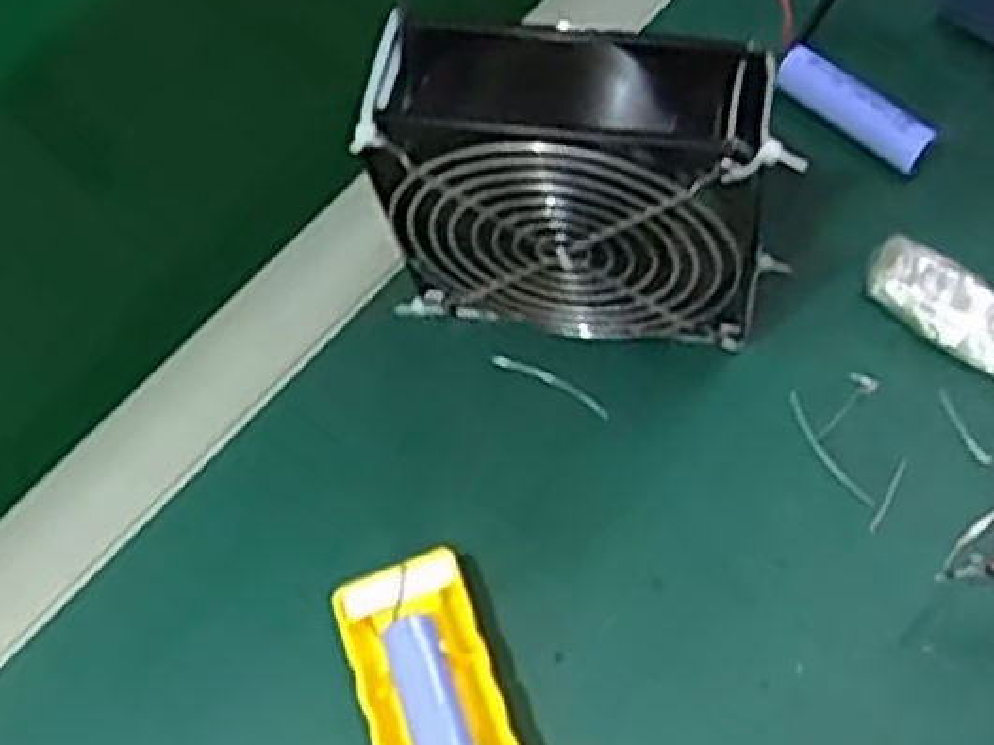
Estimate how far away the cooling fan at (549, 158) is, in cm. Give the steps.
Edges: (363, 169), (804, 169)
Actual size ≈ 14.7 cm
Size in the image = 804 − 363 = 441 px
Focal length ≈ 1320 px
Depth = focal length × actual size / size in the image = 1320 × 14.7 / 441 = 44.0 cm
